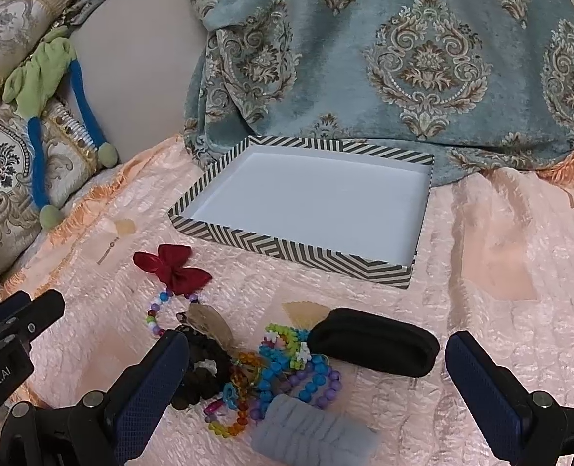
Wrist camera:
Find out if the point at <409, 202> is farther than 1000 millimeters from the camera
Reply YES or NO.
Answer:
NO.
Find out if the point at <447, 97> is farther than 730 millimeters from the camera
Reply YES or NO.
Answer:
NO.
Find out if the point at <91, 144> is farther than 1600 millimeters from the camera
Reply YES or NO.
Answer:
NO.
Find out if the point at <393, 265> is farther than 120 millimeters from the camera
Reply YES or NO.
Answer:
YES.
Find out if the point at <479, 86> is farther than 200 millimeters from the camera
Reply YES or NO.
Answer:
YES.
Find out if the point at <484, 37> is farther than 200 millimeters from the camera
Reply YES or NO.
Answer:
YES.
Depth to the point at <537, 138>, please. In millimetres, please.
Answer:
379 millimeters.
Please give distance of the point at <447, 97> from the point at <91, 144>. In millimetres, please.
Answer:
904 millimeters.
